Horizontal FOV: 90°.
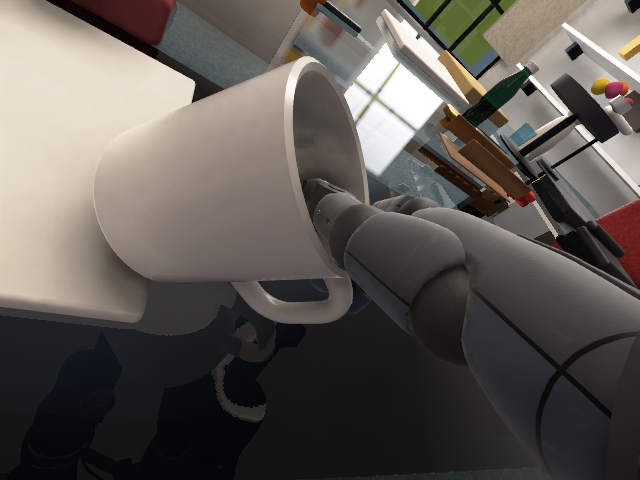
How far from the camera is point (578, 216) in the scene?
3.935ft

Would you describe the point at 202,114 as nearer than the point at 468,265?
No

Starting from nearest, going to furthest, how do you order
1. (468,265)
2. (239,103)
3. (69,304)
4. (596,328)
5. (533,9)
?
(596,328) < (468,265) < (239,103) < (69,304) < (533,9)

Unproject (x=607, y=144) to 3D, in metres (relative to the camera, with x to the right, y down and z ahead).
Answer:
(2.534, -0.842, 2.801)

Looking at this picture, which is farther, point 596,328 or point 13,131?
point 13,131

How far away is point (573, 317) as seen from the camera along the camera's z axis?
47 mm

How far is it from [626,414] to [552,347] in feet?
0.034

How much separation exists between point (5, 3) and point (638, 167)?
3671 millimetres

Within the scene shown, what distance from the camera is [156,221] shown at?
0.341 feet

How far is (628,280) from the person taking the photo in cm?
106.0

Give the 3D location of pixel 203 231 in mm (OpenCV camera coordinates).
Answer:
(-36, -3, 99)

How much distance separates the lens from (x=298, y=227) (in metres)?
0.086

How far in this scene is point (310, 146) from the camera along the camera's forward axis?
0.148 meters

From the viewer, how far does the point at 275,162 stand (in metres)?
0.082

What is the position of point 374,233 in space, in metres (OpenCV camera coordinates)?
(0.015, -0.002, 0.087)

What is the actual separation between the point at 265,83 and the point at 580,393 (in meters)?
0.095

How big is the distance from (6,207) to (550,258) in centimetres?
17.0

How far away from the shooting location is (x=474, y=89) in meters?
1.199

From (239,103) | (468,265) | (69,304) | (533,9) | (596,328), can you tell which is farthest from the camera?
(533,9)

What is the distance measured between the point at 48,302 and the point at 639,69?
4237 millimetres

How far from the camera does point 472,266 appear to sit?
68mm

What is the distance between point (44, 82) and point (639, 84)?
3.605 meters
